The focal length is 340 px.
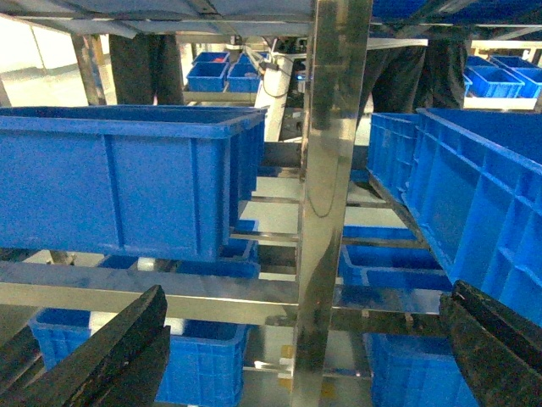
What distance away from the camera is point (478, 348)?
8.7cm

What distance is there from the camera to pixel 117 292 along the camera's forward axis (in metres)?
0.40

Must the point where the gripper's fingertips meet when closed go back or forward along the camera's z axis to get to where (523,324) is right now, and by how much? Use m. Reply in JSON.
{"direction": "back", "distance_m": 0.022}

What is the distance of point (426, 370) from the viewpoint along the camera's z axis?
2.077 feet

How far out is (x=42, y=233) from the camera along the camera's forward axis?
1.483 ft

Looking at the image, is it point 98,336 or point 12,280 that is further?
point 12,280

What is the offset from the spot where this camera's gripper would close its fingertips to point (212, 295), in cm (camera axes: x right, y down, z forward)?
(-8.7, 7.4, 29.8)

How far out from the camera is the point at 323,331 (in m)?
0.41

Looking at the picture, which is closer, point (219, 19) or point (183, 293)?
point (183, 293)

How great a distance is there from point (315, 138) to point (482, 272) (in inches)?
8.78

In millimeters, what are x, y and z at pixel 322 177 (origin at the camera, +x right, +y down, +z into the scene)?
(38, -32, 310)

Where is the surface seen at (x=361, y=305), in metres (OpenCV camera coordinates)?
(0.092, 0.106, 0.390)

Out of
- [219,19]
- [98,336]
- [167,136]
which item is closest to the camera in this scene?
[98,336]

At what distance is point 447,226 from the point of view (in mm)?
455

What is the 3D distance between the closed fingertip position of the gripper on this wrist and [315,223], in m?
0.23

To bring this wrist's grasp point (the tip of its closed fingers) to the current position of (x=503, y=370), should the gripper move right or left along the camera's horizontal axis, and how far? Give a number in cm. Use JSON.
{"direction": "right", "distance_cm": 4.3}

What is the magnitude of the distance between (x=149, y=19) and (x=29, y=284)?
61.6cm

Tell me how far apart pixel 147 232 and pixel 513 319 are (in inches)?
16.66

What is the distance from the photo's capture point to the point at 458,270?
39.9 cm

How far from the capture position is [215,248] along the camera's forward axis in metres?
0.45

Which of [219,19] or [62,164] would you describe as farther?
[219,19]

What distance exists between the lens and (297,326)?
409 millimetres

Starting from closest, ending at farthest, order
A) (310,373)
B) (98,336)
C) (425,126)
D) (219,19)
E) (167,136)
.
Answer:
(98,336) < (167,136) < (310,373) < (425,126) < (219,19)

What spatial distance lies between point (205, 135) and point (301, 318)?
0.778ft

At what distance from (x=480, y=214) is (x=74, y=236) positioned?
0.49m

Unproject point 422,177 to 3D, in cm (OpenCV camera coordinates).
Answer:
(23.3, -5.8, 56.3)

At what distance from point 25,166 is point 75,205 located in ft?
0.24
